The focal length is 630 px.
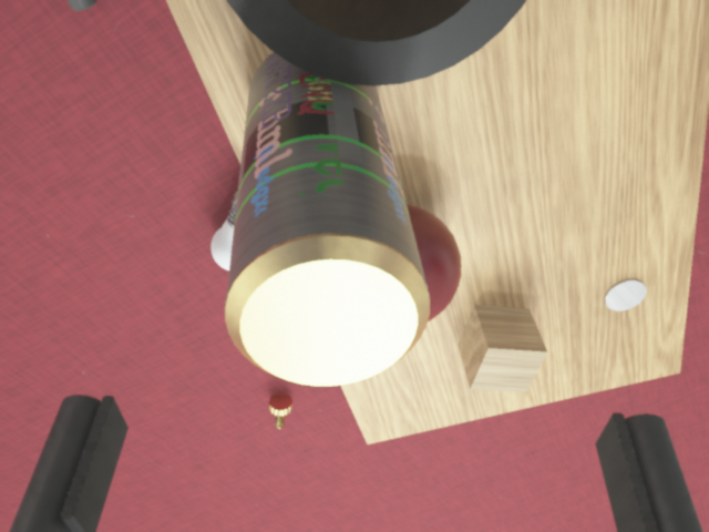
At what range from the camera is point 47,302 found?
12.76 inches

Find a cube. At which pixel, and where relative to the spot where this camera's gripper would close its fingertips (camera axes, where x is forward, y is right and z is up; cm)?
(501, 348), offset (19.2, 7.4, -1.0)

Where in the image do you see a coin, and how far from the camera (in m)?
(625, 294), 0.350 m

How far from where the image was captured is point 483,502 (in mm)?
488

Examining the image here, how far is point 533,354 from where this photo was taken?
32.9 cm

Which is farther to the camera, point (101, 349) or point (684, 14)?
point (101, 349)

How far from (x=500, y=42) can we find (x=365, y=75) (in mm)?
77

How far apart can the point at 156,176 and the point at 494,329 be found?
0.611 ft

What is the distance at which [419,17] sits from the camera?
0.692ft

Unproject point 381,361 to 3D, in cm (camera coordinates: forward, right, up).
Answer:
(17.1, 0.7, -2.6)

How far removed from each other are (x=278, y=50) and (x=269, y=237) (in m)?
0.079

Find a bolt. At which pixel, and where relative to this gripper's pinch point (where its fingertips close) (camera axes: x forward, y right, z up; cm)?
(280, 407), offset (24.3, -4.5, -5.2)

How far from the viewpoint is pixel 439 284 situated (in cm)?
26.6

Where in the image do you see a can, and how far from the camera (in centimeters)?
(321, 234), 14.8 centimeters

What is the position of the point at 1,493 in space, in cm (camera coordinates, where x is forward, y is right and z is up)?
(42.9, -24.0, -15.5)

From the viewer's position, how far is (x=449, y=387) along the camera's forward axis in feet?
1.288

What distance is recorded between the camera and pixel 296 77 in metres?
0.218

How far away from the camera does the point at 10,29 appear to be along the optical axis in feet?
0.779

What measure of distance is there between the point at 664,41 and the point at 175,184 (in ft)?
0.712

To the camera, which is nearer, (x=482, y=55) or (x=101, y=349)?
(x=482, y=55)

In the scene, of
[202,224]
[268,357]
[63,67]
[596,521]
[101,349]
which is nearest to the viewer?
[268,357]
